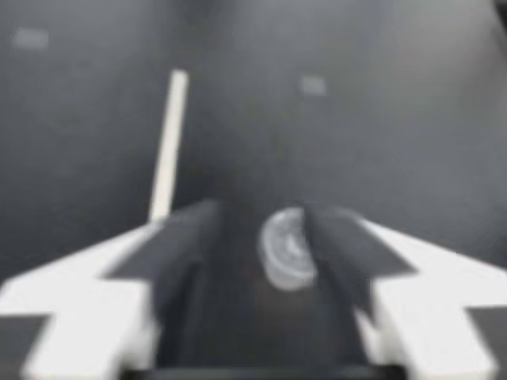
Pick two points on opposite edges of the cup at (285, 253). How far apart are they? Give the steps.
Physical size: about 4.5 cm
Edges: (277, 211), (292, 290)
Size in pixels = sqrt((292 - 277)^2 + (290 - 211)^2) = 80 px
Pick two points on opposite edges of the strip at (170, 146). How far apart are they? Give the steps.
Physical size: about 1.2 cm
Edges: (160, 145), (179, 147)
Size in pixels = sqrt((179 - 160)^2 + (147 - 145)^2) = 19 px
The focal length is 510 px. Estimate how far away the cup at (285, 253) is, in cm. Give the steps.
Distance = focal length * physical size / size in pixels = 510 * 4.5 / 80 = 28.7 cm
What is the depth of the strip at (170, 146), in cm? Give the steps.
Distance = focal length * physical size / size in pixels = 510 * 1.2 / 19 = 32.2 cm
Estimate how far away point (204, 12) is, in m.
0.40
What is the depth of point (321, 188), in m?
0.33
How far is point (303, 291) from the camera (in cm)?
28.4
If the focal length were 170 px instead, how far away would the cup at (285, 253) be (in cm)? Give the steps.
Distance = focal length * physical size / size in pixels = 170 * 4.5 / 80 = 9.6 cm
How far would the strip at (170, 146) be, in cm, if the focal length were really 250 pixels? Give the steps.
Distance = focal length * physical size / size in pixels = 250 * 1.2 / 19 = 15.8 cm
